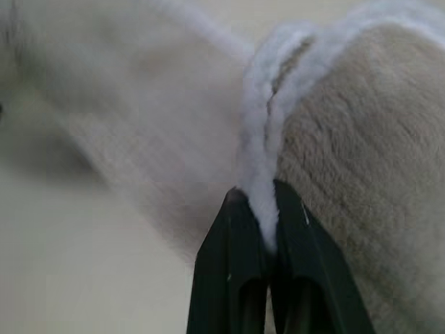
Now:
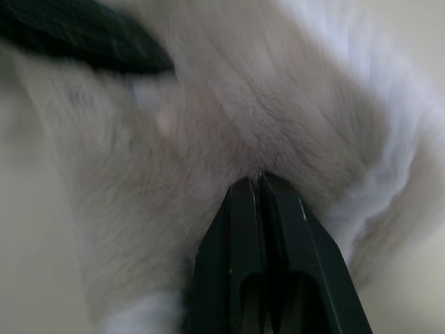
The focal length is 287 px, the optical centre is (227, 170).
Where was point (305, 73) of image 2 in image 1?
out of view
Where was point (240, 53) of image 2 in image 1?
out of view
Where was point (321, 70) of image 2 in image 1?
out of view
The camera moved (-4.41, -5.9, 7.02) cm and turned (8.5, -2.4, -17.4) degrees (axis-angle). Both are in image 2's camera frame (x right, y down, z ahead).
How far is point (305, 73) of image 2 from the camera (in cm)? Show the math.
Match in image 1: out of view, so can't triangulate
Depth ~ 9.7 cm
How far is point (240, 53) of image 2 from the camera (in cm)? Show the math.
Match in image 1: out of view, so can't triangulate
Depth ~ 10.6 cm
